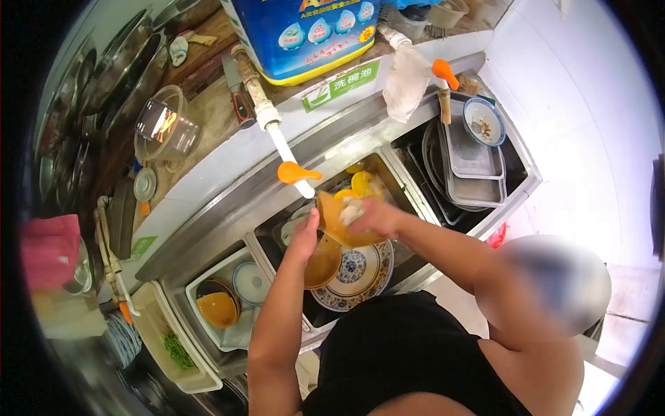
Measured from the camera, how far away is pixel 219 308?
721 millimetres

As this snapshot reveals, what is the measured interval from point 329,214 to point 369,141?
33.7cm

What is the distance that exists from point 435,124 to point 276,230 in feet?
2.468

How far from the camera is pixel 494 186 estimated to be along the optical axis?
2.133 ft

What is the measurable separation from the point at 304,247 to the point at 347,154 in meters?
0.360

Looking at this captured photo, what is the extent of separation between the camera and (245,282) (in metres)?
0.786

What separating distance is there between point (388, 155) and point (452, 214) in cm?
33.1

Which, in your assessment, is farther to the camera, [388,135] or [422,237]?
[388,135]

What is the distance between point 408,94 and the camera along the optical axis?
41.2 cm

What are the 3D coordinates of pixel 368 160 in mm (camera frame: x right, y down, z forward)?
(100, -185, 840)

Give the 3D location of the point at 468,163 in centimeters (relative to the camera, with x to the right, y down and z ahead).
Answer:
(45.0, -15.6, 66.1)

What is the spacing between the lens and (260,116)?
33.0 cm

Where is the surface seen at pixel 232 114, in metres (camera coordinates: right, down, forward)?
(-0.231, -0.191, 0.369)

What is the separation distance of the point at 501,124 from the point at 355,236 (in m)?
0.699

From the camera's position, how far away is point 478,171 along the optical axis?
654 millimetres

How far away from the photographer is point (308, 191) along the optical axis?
344mm

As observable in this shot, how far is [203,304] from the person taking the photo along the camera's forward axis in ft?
2.334

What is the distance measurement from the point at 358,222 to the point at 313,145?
0.912ft

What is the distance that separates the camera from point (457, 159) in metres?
0.659
